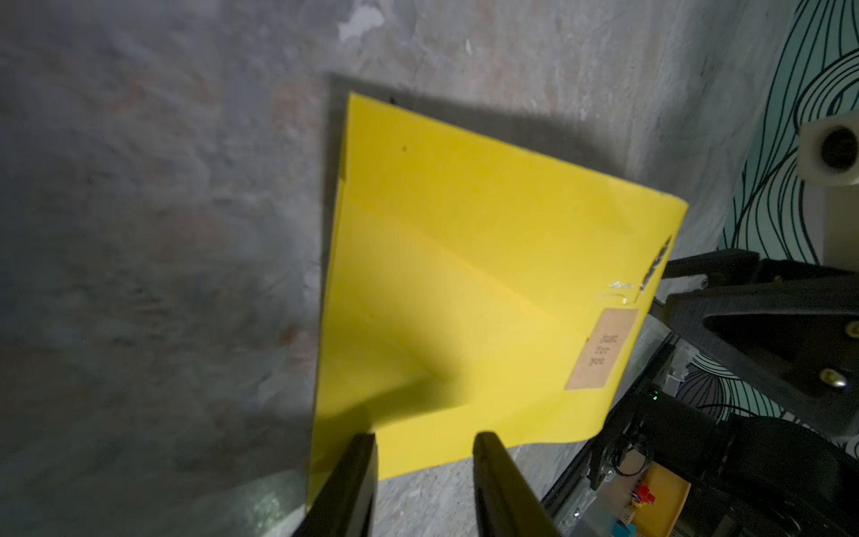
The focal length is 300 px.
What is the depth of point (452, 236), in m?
0.088
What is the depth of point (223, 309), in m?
0.064
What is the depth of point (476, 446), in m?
0.088
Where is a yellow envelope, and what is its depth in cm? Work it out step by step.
Position in the image: (499, 254)
Opposite edges: (415, 469), (519, 148)
Size in pixels = √((519 - 415)² + (469 - 148)²) = 337 px
True size ≈ 11.5 cm
Distance = focal length · true size / size in pixels = 300 · 11.5 / 337 = 10.2 cm
